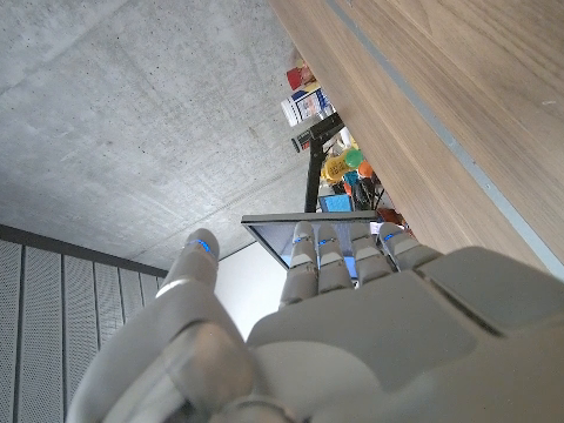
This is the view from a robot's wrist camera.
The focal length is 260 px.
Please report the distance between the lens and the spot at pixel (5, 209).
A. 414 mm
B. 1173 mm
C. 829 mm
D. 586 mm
B
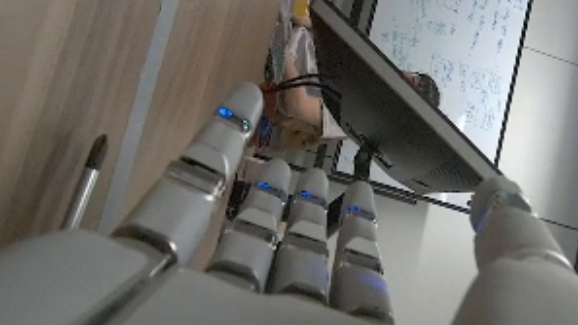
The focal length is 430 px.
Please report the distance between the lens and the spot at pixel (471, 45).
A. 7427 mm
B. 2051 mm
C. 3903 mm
B
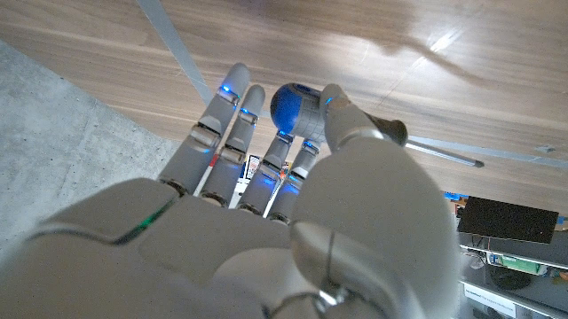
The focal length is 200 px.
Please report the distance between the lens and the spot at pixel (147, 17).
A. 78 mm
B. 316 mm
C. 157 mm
C
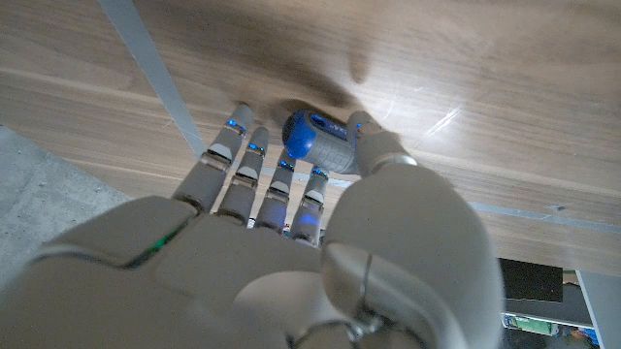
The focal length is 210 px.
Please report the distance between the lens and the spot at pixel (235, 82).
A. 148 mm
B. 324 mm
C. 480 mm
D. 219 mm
A
